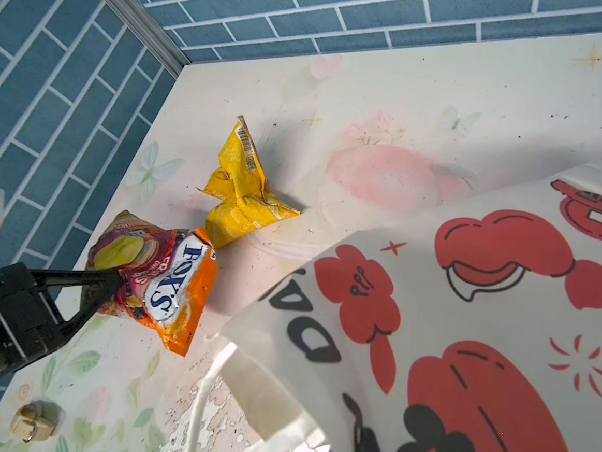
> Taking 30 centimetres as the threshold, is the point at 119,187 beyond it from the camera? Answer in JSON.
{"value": true}
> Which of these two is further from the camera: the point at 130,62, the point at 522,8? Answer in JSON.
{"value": "point at 130,62"}
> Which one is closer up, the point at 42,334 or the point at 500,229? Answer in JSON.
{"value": "point at 500,229"}
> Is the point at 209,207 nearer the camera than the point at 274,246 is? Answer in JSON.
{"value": false}
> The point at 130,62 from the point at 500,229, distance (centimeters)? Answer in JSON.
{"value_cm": 71.2}
